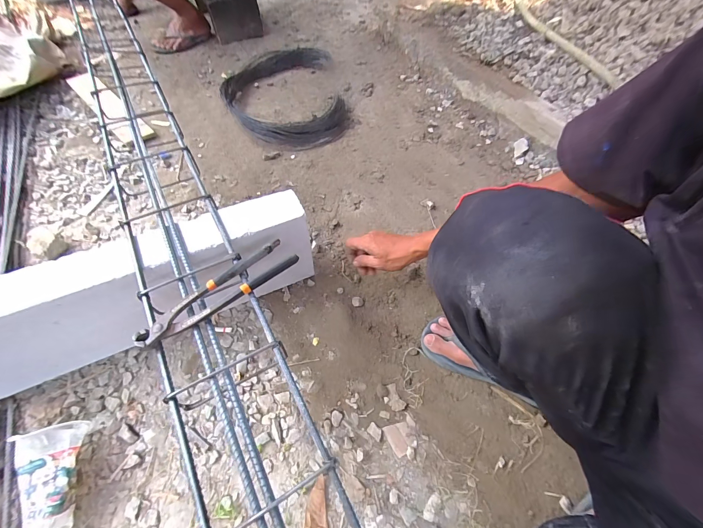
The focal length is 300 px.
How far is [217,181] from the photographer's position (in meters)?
0.873

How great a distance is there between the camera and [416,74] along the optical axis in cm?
112.2

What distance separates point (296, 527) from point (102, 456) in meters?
0.347

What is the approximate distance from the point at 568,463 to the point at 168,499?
634mm

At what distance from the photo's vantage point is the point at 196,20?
1.392m

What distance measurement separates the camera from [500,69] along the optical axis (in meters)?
0.940

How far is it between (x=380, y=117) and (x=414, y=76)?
26.2 centimetres

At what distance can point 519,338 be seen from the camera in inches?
7.97

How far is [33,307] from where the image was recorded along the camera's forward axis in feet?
1.389

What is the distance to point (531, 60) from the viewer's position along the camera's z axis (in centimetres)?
92.4

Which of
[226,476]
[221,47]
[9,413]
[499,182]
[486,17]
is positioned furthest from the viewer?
[221,47]

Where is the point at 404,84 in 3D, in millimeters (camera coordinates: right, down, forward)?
(194, -663, 1111)

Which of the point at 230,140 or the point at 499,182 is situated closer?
the point at 499,182

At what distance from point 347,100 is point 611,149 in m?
0.994

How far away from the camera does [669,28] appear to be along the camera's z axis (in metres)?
0.806

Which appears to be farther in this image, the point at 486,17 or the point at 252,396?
the point at 486,17

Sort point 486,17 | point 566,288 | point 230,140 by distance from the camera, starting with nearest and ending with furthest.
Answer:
point 566,288 → point 230,140 → point 486,17

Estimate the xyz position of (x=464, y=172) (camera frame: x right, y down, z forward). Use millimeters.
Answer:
(328, -264, 872)

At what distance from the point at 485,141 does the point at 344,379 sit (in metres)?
0.815

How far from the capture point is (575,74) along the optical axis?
2.863 ft

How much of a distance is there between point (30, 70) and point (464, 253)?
1687 mm

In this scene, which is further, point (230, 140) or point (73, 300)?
point (230, 140)

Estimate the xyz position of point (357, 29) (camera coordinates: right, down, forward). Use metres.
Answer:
(0.029, -1.101, 1.412)
